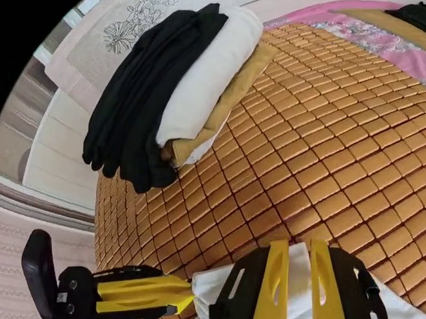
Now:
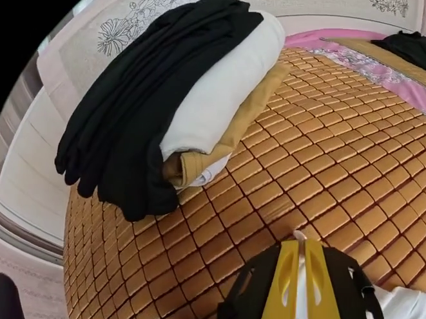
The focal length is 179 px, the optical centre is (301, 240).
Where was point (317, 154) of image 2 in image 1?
[286, 129]
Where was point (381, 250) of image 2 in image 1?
[325, 218]
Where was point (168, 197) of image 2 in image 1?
[165, 175]
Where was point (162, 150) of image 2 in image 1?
[157, 141]
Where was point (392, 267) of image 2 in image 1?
[333, 236]
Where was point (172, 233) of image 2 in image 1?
[172, 201]
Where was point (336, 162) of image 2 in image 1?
[300, 136]
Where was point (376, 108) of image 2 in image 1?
[362, 79]
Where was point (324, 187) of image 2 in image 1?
[284, 160]
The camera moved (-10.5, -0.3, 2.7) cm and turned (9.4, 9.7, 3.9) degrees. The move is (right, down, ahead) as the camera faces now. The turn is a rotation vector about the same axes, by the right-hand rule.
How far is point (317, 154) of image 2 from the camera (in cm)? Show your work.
Match in image 1: (286, 129)
Lens distortion: too large to triangulate
Depth by eye ~ 24.7 cm
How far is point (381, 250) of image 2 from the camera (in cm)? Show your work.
Match in image 1: (325, 218)
Lens distortion: too large to triangulate
Depth by eye ~ 20.4 cm
